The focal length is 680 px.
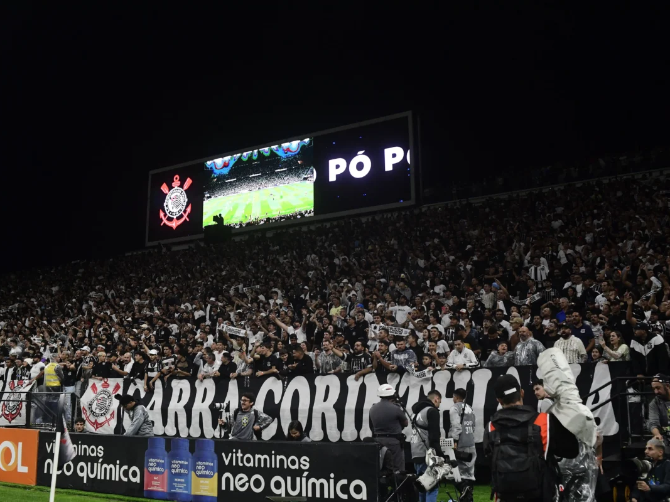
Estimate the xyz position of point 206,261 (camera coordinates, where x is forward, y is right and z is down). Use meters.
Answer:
(27.75, -5.21, 0.44)

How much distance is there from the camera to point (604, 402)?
8.93 metres

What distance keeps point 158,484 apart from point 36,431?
2.90 m

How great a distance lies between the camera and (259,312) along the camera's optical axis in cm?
1978

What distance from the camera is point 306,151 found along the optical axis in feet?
88.1

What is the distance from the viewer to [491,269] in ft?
55.1

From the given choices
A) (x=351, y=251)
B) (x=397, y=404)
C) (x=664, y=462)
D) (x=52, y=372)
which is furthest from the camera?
(x=351, y=251)

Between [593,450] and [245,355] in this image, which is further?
[245,355]

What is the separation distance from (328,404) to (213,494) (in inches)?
121

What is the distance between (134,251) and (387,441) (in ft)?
92.1

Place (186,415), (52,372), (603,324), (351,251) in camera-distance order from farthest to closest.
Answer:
(351,251) > (52,372) > (186,415) > (603,324)

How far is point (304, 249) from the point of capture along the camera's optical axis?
24928 mm

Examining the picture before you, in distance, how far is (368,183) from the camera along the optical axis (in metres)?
24.9

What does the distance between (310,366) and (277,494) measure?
435cm

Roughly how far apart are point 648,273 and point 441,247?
22.8 feet

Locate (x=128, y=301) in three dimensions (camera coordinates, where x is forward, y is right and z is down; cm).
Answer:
(2629, -792, 194)

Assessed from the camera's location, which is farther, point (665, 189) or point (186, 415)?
point (665, 189)

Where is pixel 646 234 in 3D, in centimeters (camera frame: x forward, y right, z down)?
(1607, 733, -39)

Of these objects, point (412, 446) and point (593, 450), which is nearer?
point (593, 450)

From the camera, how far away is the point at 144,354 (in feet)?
54.5

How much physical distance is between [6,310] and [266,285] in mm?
14908

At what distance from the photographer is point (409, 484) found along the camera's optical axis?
28.8 ft

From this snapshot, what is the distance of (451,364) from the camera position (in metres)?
12.3
